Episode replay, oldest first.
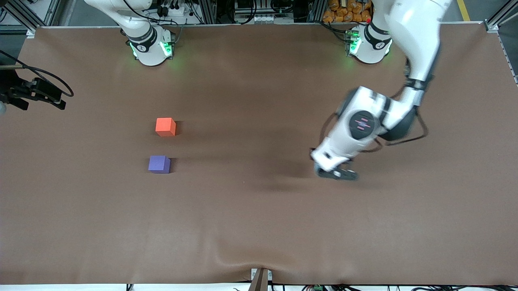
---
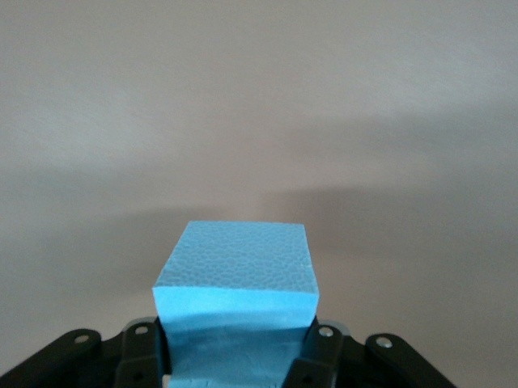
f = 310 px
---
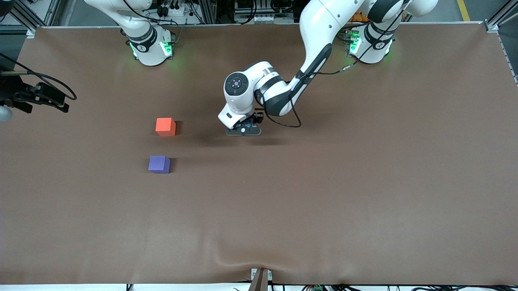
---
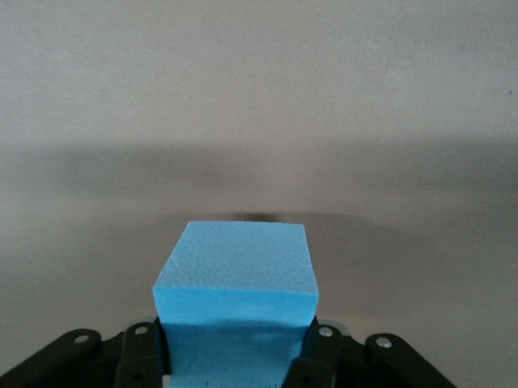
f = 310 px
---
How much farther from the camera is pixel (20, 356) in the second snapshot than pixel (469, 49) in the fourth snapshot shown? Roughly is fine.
15cm.
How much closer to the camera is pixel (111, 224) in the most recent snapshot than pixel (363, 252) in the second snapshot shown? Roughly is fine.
10cm.
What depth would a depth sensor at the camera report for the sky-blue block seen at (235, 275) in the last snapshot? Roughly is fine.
12cm.
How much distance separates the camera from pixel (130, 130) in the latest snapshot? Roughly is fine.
17cm.
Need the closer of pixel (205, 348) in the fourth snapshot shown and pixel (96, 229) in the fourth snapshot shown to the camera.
Pixel (205, 348) in the fourth snapshot shown.
